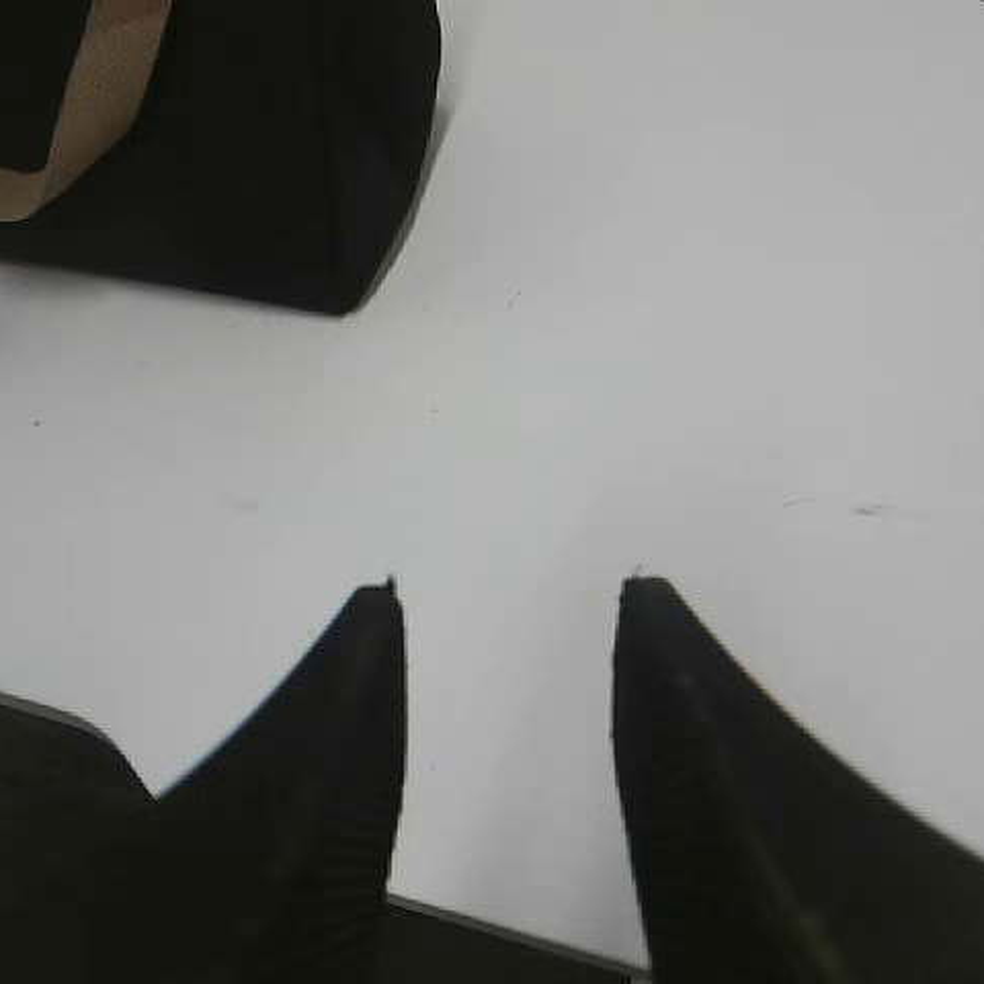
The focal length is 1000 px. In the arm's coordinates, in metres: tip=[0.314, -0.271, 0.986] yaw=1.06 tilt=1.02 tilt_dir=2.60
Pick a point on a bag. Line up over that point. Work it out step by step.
Bag: at (203, 144)
Going straight down, the gripper lands at: (463, 947)
Gap right in the picture ≈ -0.101 m
Gap up in the picture ≈ 0.253 m
Picture right, in the arm's axes = (cos(yaw), sin(yaw)) = (cos(1.06), sin(1.06)) = (0.489, 0.872)
Picture up, in the arm's axes = (-sin(yaw), cos(yaw)) = (-0.872, 0.489)
Move = gap right · picture right + gap up · picture up = -0.101 · (0.489, 0.872) + 0.253 · (-0.872, 0.489) = (-0.270, 0.036) m
New position = tip + move = (0.314, -0.271) + (-0.270, 0.036) = (0.044, -0.235) m
Distance to move = √((-0.270)² + 0.036²) = 0.272 m
Lined up to begin with (within 0.02 m)? 0.272 ≥ 0.02, so no
